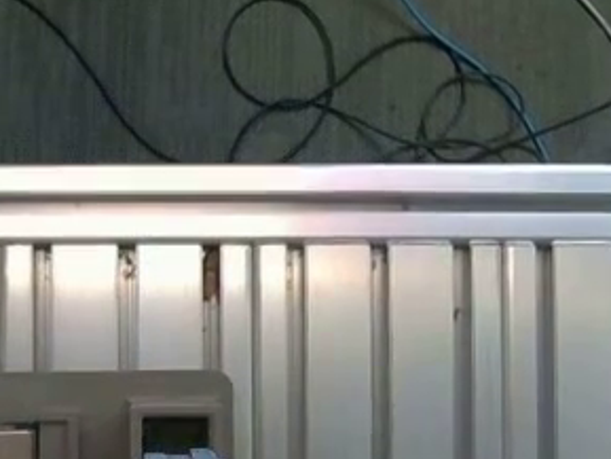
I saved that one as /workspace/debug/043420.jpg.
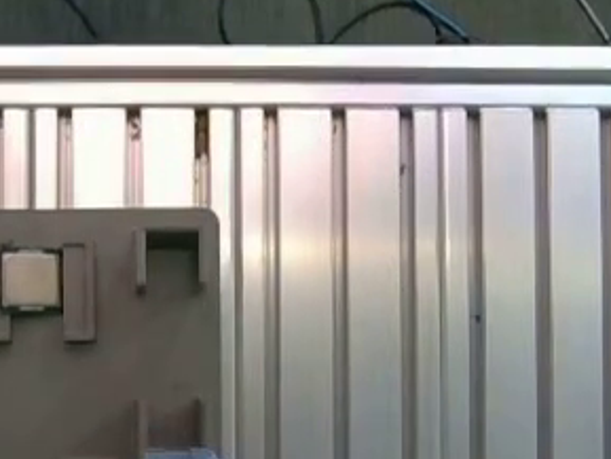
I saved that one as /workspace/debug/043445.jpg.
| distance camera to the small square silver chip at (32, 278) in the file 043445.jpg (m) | 0.5 |
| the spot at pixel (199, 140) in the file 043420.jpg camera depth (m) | 1.3 |
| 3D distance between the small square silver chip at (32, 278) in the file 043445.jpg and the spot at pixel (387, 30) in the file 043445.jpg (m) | 1.1 |
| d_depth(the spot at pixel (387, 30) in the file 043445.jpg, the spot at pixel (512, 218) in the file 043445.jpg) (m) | 0.9 |
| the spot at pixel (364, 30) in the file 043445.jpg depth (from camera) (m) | 1.4 |
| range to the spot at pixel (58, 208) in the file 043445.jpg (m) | 0.5 |
